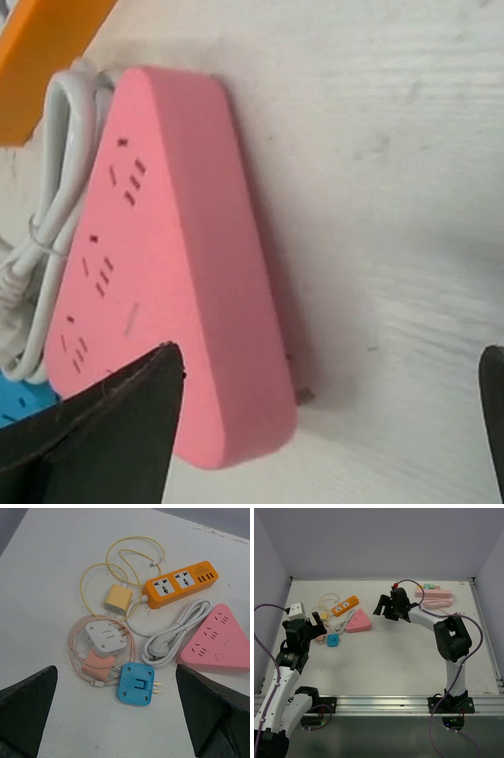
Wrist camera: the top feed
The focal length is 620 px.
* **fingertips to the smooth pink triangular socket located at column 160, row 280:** 7.9 cm.
